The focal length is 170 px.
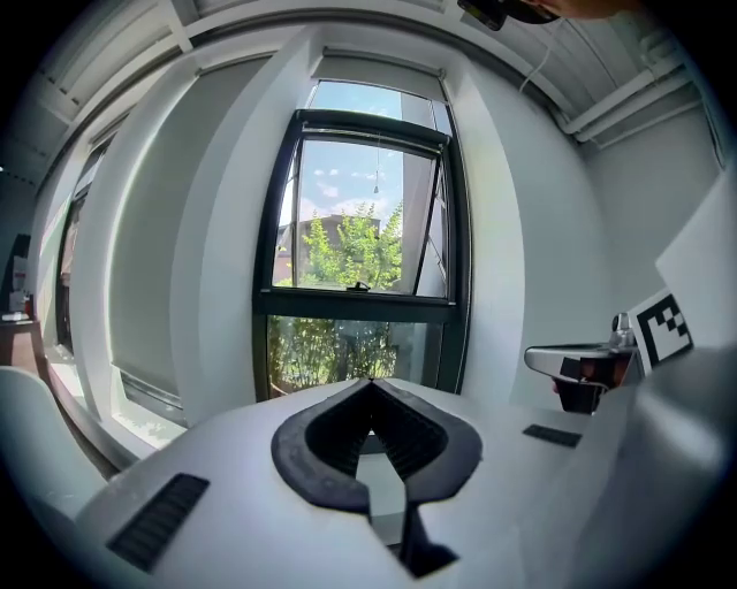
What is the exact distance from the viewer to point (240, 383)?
1.333ft

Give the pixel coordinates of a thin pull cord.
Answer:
(377, 173)

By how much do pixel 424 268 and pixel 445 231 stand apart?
0.794 ft

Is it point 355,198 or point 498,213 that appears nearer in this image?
point 498,213

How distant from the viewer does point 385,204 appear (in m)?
0.805

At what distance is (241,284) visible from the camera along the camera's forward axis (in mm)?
429

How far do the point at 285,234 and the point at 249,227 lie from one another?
277 millimetres

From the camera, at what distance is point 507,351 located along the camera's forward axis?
432mm

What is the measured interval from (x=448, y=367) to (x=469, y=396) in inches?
5.65

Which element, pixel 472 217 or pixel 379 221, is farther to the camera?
pixel 379 221

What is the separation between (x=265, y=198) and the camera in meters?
0.504

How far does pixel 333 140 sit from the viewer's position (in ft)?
2.175

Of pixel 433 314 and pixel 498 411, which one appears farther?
pixel 433 314

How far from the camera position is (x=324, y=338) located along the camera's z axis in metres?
0.740

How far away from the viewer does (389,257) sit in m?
0.887

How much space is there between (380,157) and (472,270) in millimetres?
688

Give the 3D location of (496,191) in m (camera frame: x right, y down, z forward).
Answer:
(0.438, -0.354, 0.475)

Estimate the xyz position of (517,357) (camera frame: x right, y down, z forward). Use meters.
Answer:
(0.417, 0.181, 0.392)
